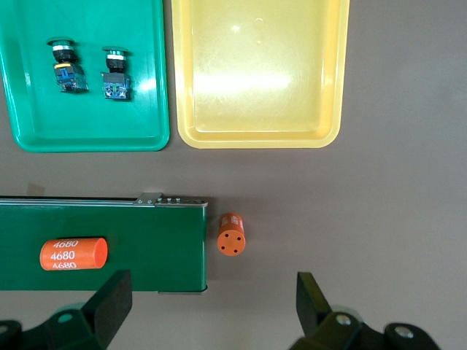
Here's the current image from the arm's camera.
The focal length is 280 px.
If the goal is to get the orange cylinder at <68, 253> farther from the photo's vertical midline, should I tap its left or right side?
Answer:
Right
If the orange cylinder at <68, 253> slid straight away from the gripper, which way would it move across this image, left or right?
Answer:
Left
